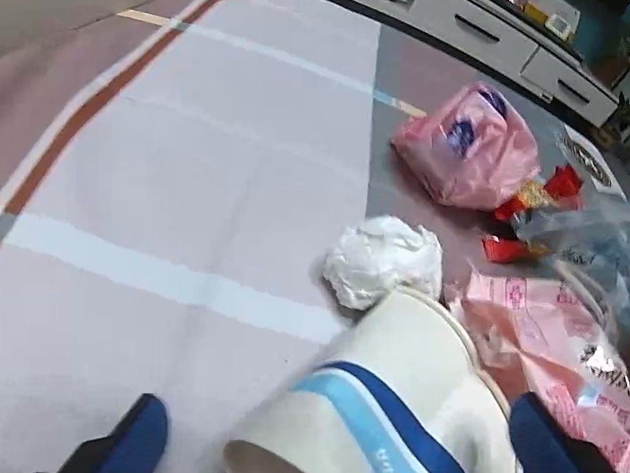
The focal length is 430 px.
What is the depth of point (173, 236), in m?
0.164
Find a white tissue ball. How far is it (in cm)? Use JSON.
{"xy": [380, 259], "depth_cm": 16.3}
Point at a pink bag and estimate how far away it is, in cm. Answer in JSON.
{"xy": [462, 150], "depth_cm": 21.6}
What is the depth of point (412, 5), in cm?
149.5
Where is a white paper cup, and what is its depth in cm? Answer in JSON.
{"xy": [387, 442], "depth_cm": 10.6}
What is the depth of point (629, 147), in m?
2.216
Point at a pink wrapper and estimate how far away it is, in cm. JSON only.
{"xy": [553, 346], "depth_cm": 14.8}
